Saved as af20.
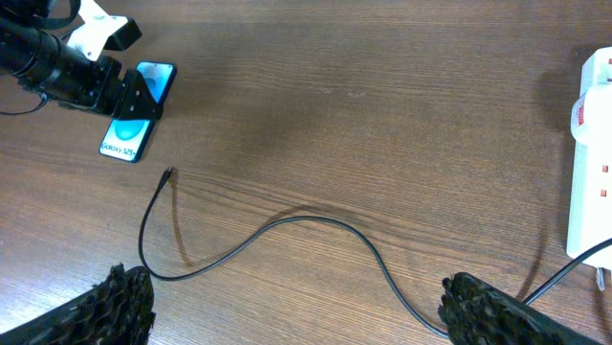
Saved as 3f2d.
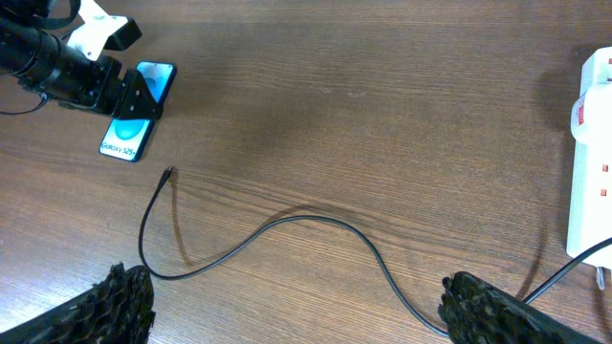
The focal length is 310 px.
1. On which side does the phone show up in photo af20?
Left
